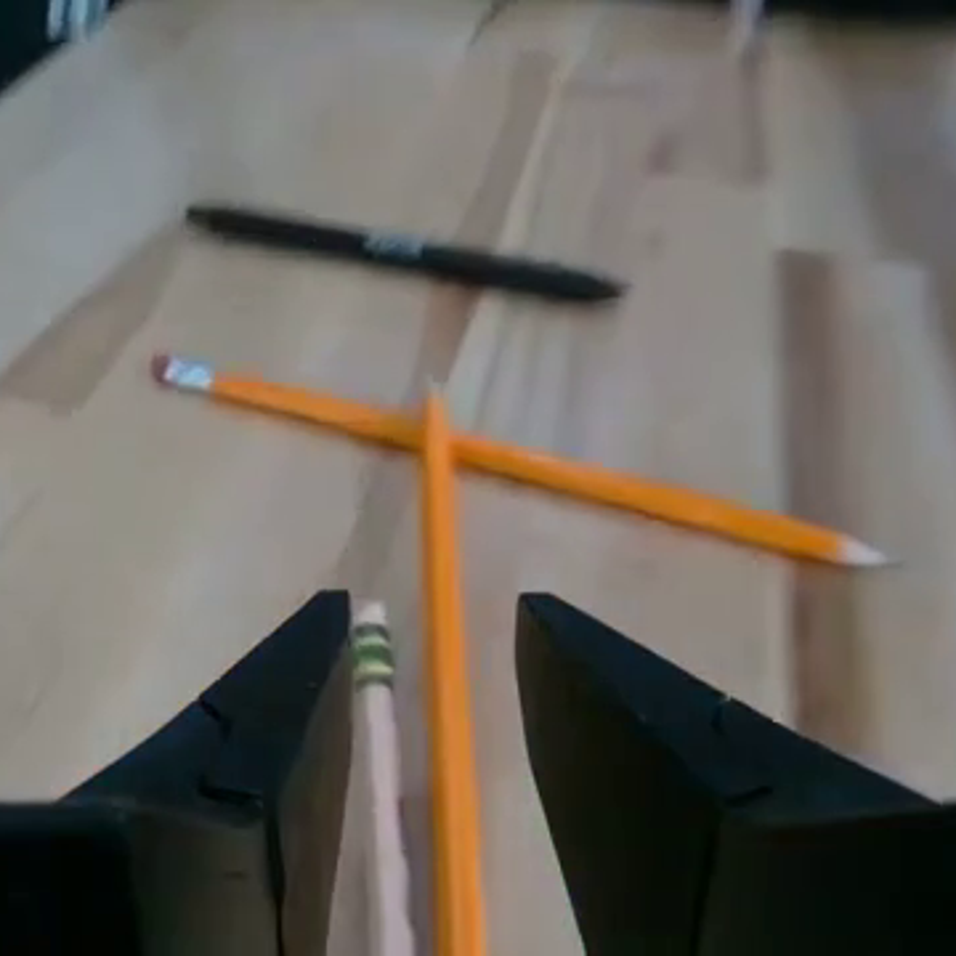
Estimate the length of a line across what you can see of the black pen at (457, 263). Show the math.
Real size ≈ 14.6 cm
Edge pixels: (186, 214), (622, 293)
Size in the image = √((622 − 186)² + (293 − 214)²) = 443 px
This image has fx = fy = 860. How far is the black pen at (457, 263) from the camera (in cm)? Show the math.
Depth = focal length × real size / size in the image = 860 × 14.6 / 443 = 28.3 cm
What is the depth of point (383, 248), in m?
0.274
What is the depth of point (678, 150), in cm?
32.5
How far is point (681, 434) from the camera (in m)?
0.224
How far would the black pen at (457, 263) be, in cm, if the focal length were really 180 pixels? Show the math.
Depth = focal length × real size / size in the image = 180 × 14.6 / 443 = 5.9 cm
